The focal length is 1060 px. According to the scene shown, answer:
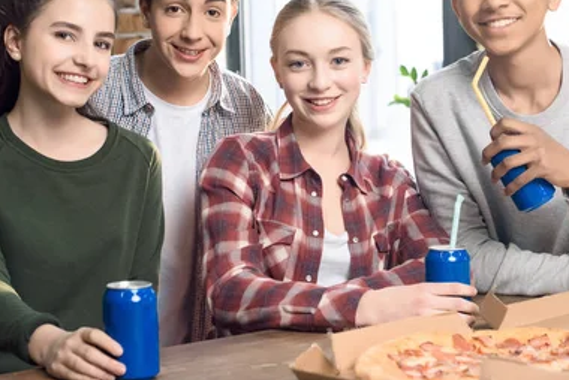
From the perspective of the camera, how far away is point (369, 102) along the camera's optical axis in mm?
3987

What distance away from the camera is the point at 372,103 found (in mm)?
3990

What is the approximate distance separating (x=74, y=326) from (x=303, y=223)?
434 mm

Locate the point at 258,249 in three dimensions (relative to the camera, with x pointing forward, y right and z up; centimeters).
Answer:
(183, -4, -10)

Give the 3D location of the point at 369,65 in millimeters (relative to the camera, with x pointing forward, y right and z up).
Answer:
(2068, 165, 244)

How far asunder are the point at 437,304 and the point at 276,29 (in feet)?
2.35

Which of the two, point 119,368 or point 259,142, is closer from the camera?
point 119,368

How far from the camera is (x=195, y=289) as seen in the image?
2.29 m

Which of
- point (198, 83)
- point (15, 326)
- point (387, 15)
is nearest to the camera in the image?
point (15, 326)

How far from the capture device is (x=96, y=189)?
1.86 metres

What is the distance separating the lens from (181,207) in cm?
230

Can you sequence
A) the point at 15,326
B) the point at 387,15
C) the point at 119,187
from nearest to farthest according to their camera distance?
1. the point at 15,326
2. the point at 119,187
3. the point at 387,15

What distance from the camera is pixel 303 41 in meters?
1.96

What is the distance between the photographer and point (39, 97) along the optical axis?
1.90 metres

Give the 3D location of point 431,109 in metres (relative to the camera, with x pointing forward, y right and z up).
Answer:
(2.14, 0.30, 0.16)

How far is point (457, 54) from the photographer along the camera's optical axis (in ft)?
12.7

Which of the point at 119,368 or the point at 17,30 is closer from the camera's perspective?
the point at 119,368

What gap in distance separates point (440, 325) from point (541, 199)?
14.5 inches

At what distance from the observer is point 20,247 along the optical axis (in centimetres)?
177

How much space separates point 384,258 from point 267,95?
2228mm

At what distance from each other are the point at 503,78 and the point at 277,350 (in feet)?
2.94

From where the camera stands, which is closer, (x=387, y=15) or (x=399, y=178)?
(x=399, y=178)

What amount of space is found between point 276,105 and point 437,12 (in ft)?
2.37
